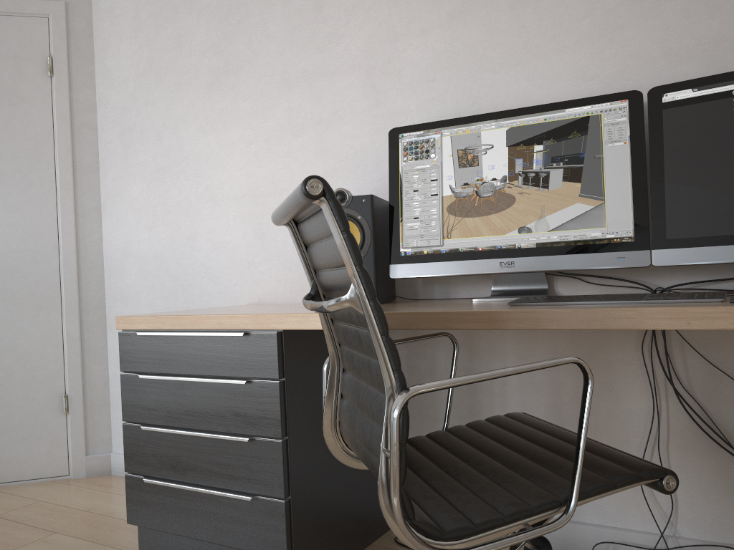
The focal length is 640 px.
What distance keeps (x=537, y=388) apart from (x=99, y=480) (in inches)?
77.6

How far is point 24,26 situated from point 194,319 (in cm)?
191

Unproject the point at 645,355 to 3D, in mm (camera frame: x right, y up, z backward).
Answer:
(762, -221, -1739)

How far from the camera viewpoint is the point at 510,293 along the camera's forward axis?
189cm

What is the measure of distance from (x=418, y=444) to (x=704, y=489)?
32.3 inches

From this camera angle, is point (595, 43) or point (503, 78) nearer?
point (595, 43)

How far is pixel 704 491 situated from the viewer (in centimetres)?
167

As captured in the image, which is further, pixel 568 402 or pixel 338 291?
pixel 568 402

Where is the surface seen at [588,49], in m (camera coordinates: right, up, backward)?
(0.63, 0.64, -1.80)

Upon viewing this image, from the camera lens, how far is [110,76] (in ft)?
9.30

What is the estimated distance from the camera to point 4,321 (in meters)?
2.77

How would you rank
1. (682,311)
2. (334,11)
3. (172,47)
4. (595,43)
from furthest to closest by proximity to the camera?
(172,47) → (334,11) → (595,43) → (682,311)

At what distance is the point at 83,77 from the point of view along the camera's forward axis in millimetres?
2871

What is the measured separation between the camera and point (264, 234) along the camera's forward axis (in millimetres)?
2407

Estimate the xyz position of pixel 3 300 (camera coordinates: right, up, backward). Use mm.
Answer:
(-1585, -111, -2774)

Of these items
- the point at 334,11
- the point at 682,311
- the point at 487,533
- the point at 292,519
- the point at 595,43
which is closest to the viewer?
the point at 487,533

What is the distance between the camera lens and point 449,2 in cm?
201

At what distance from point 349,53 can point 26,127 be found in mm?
1573

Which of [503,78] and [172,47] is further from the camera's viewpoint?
[172,47]

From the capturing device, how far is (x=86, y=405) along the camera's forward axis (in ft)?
9.36

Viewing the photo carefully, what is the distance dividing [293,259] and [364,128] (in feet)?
1.78

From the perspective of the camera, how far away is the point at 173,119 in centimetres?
264

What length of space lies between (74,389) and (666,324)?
252 cm
